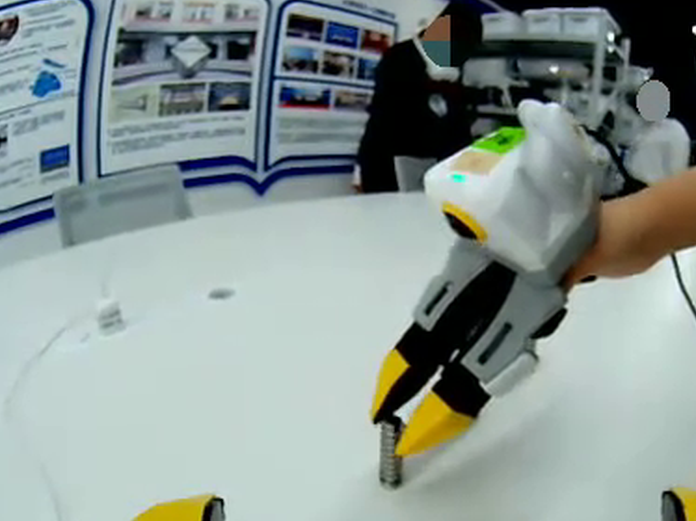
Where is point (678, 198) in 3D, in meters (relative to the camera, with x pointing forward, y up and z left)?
(0.171, 0.046, -0.189)

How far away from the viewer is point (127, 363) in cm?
37.7

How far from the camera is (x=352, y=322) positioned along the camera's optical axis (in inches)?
18.51

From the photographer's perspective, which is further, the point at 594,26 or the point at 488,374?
the point at 594,26

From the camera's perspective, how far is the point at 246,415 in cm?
30.8

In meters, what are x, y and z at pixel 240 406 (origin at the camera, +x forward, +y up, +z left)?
(0.319, -0.122, 0.098)

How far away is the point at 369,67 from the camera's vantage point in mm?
2605

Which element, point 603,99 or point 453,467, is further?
point 603,99

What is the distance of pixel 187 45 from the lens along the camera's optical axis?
1.828 metres

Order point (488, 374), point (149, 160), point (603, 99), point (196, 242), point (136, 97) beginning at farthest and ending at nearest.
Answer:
point (603, 99) > point (149, 160) > point (136, 97) > point (196, 242) > point (488, 374)

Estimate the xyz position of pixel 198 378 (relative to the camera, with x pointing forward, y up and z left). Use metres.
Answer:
(0.356, -0.108, 0.152)

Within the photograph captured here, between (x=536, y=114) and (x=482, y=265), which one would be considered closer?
(x=536, y=114)

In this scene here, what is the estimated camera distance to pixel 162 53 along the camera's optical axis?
1760mm

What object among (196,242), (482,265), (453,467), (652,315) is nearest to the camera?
(482,265)

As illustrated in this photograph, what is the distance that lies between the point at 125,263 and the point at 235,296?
13.16 inches

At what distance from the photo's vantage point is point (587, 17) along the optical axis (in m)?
1.800

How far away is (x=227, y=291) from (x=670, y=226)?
53.4 cm

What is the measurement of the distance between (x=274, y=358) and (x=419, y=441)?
225 mm

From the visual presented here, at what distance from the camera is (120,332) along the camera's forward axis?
441 millimetres

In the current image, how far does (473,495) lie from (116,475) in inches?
10.61

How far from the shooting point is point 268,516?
8.37 inches

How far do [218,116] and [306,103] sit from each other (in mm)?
594

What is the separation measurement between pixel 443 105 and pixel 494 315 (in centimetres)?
145.7
